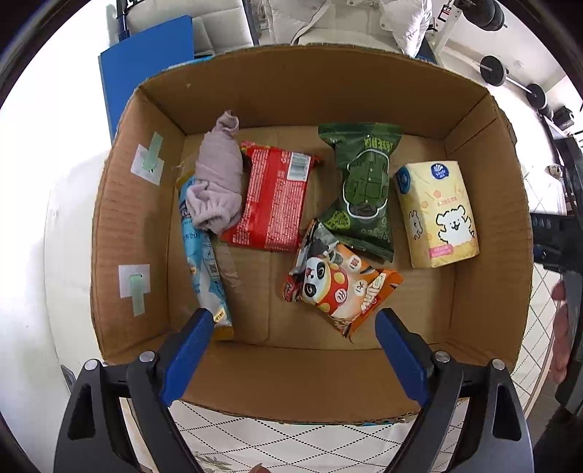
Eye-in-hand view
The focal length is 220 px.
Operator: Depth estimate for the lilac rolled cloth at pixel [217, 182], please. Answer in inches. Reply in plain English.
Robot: Along the camera's viewing axis, the lilac rolled cloth at pixel [217, 182] is 7.1 in out.
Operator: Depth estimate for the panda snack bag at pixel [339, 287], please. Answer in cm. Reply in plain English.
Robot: The panda snack bag at pixel [339, 287] is at a depth of 17.3 cm.
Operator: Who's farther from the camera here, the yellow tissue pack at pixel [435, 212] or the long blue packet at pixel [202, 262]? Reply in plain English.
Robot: Looking at the yellow tissue pack at pixel [435, 212] and the long blue packet at pixel [202, 262], the one further back is the long blue packet.
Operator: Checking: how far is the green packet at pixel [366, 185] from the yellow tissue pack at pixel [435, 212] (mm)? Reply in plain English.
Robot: From the green packet at pixel [366, 185] to the yellow tissue pack at pixel [435, 212] it is 66 mm.
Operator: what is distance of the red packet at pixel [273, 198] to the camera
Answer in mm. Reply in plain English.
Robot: In this image, the depth of the red packet at pixel [273, 198] is roughly 191 mm.
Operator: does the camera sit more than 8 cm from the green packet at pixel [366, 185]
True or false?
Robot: True.
